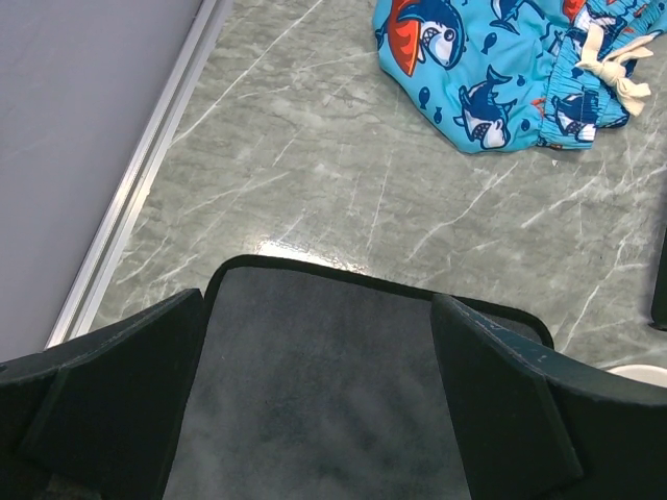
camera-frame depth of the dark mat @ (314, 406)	31.3 cm
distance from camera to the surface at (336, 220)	34.3 cm
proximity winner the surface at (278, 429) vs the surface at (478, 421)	the surface at (478, 421)
